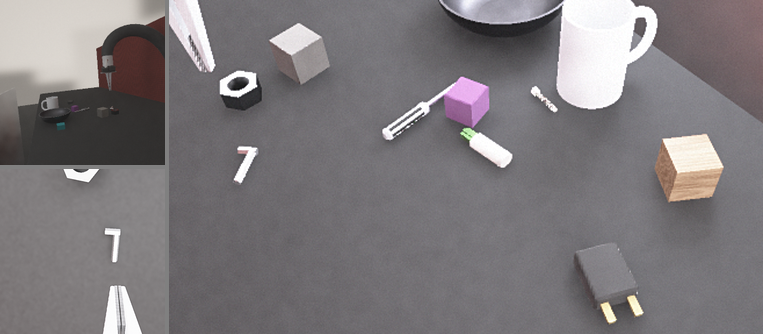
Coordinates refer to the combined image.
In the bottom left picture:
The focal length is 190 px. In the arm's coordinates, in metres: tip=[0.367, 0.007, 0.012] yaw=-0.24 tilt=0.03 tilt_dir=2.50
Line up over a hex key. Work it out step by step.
Hex key: pixel (115, 242)
Spot straight below the gripper: (114, 236)
Error right in the picture ≈ 0.001 m
Error up in the picture ≈ -0.007 m
Picture right, in the arm's axes = (cos(yaw), sin(yaw)) = (cos(-0.24), sin(-0.24)) = (0.971, -0.238)
Picture up, in the arm's axes = (-sin(yaw), cos(yaw)) = (0.238, 0.971)
Move = error right × picture right + error up × picture up = 0.001 × (0.971, -0.238) + (-0.007) × (0.238, 0.971) = (-0.001, -0.007) m
Goal = tip + move = (0.367, 0.007) + (-0.001, -0.007) = (0.366, 0.000) m
Length of the move = √((-0.001)² + (-0.007)²) = 0.007 m
Lined up before moving (within 0.02 m)? 0.007 < 0.02, so yes
